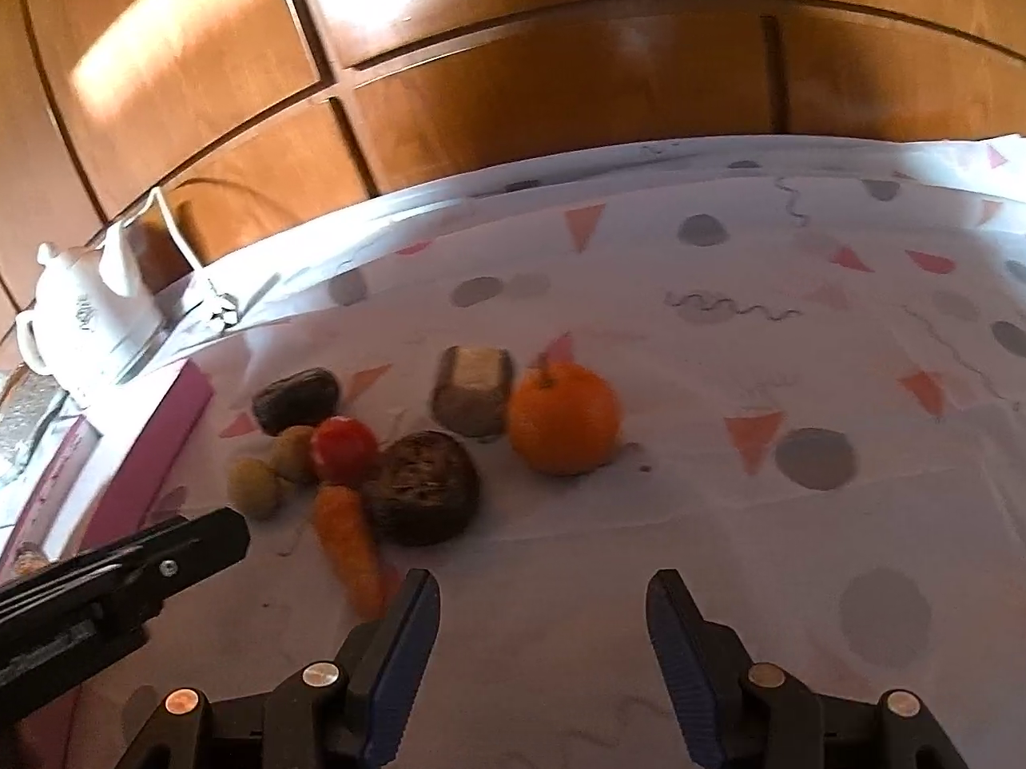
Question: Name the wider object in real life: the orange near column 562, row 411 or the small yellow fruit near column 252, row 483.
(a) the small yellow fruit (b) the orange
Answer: b

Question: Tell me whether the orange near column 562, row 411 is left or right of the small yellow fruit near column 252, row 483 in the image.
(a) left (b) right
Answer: b

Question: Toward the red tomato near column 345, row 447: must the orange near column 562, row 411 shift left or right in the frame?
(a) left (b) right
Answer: a

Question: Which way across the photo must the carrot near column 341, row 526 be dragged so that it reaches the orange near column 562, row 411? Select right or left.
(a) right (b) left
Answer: a

